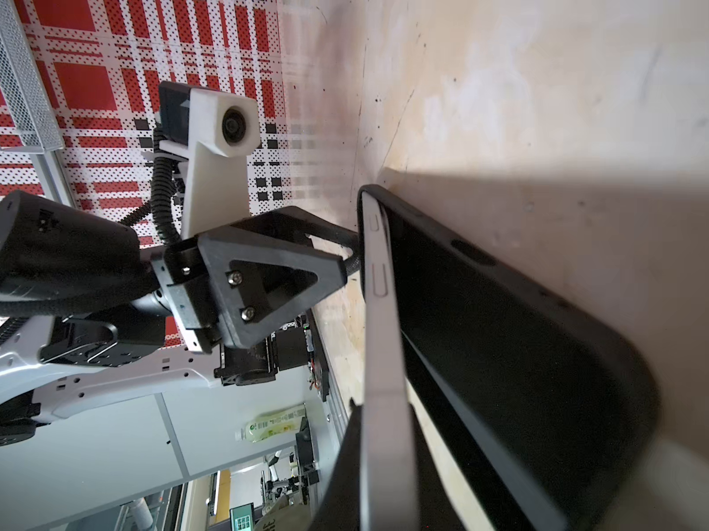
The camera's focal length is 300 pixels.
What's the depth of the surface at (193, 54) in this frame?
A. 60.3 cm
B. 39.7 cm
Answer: A
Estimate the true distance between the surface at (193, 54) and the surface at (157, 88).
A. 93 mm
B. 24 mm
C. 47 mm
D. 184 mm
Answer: A
